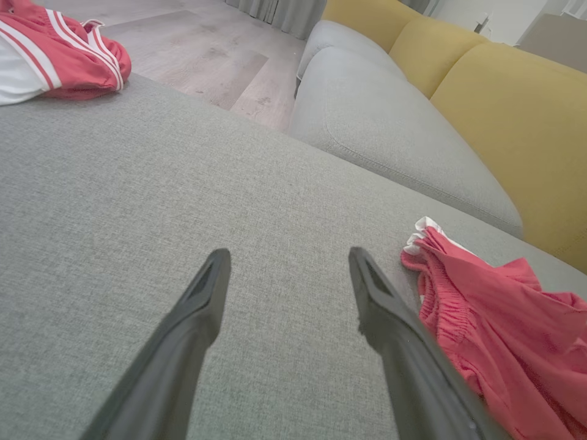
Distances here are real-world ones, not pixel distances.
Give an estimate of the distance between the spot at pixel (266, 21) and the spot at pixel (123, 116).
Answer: 3.532 metres
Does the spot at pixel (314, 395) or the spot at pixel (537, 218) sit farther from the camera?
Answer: the spot at pixel (537, 218)
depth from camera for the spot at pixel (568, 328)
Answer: 0.199 metres
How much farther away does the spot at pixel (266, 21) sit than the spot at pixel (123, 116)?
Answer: 2.909 metres
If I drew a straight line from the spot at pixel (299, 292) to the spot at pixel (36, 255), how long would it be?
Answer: 0.160 metres
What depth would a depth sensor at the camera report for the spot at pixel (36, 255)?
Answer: 0.161 metres
